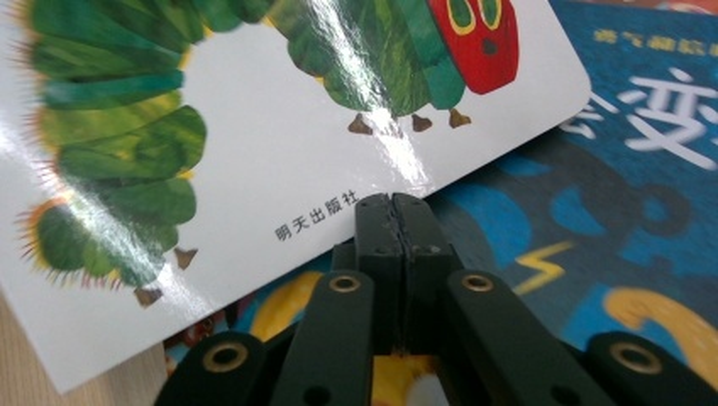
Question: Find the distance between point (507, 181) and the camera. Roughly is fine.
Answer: 12 cm

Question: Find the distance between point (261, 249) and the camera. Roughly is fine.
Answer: 9 cm

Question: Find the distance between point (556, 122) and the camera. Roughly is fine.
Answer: 11 cm

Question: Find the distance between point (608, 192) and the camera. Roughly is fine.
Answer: 11 cm

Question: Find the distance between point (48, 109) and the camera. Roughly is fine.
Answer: 11 cm

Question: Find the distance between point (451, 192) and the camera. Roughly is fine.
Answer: 12 cm

